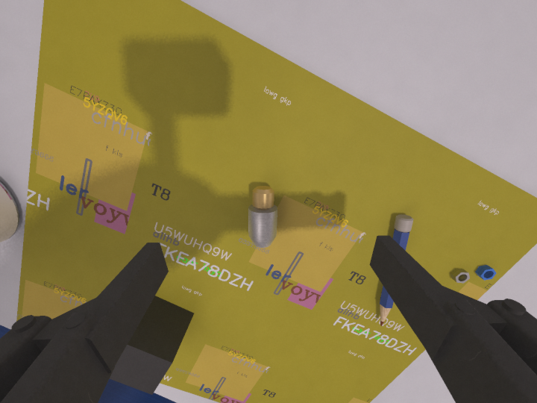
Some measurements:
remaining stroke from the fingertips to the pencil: 3 cm.
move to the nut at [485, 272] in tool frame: Right: 17 cm / down: 5 cm / forward: 4 cm.
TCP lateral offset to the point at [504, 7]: Right: 13 cm.
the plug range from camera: 13 cm.
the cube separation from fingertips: 12 cm.
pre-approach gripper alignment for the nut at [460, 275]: Right: 15 cm / down: 6 cm.
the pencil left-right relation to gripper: Right.
